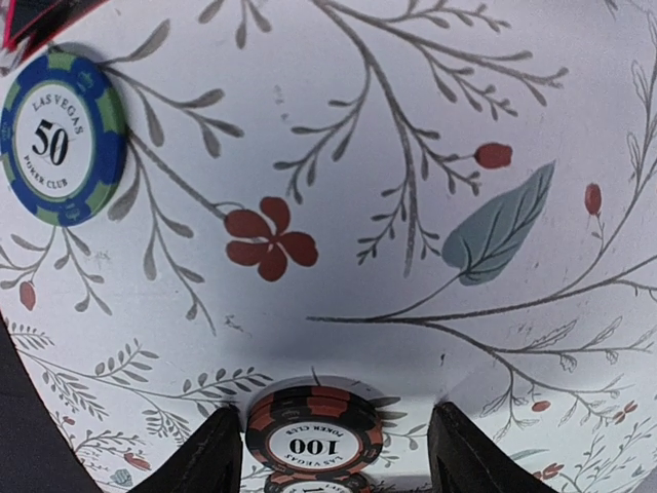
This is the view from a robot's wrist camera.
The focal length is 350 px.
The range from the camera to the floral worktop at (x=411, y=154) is 0.06 m.
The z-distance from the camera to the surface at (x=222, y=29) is 0.05 m.
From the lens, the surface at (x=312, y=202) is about 0.07 m away.
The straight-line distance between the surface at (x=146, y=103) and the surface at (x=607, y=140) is 0.10 m.
